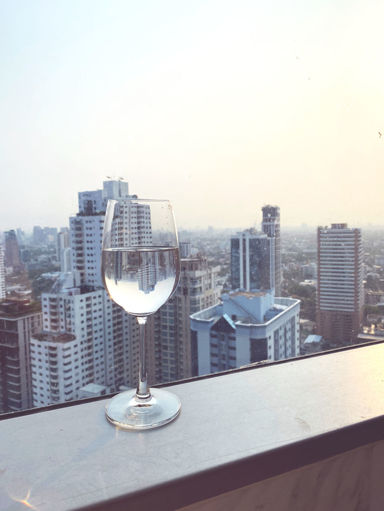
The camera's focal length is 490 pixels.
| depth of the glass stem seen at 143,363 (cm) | 47.1 |
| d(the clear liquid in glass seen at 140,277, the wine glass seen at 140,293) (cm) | 1.4 |
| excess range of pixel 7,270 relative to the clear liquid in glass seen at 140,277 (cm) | 25.2 |
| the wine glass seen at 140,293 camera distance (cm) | 44.2 |
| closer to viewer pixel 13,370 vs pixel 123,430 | pixel 123,430 |
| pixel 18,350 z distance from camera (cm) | 69.4 |
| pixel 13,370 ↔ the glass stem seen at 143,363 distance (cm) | 29.7 |
